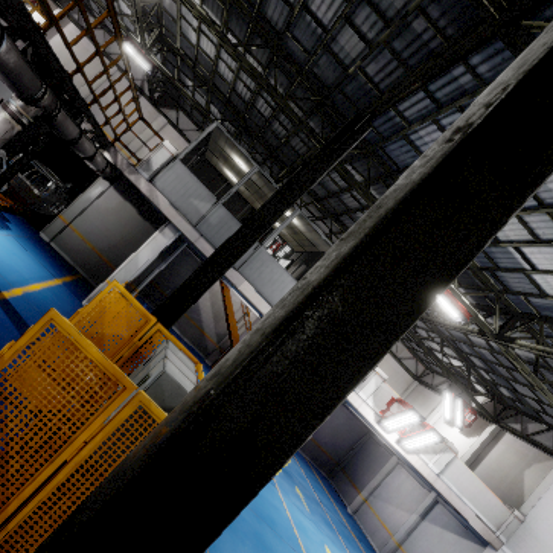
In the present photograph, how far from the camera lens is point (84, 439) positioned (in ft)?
13.4

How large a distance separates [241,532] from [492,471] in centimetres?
1504

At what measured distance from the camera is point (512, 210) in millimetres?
2263

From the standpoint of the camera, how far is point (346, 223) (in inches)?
818

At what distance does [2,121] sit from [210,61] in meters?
11.5

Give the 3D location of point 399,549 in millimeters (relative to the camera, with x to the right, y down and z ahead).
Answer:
(5407, 11912, 22316)

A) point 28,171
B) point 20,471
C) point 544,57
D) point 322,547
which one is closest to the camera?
point 544,57

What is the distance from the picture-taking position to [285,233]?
69.6 feet

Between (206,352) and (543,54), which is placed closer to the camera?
(543,54)

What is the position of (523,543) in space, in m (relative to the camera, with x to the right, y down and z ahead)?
(8.77, 9.42, 18.14)

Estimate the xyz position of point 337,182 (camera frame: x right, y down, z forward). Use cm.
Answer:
(222, -353, 1778)

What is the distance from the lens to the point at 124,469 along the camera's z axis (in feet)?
7.20

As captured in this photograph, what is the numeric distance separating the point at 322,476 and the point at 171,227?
782 inches

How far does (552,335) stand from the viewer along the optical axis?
14.4m

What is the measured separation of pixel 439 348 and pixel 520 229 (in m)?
14.9

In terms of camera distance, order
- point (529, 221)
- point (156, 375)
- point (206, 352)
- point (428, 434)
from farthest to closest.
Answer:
point (206, 352), point (428, 434), point (529, 221), point (156, 375)

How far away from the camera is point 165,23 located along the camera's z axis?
18460 mm

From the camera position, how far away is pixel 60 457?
4052 millimetres

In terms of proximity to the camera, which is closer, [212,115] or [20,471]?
[20,471]

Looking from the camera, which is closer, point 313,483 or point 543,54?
point 543,54

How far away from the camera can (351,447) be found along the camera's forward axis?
30.3m

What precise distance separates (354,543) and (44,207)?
18610mm

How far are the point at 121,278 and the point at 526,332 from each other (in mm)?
12849
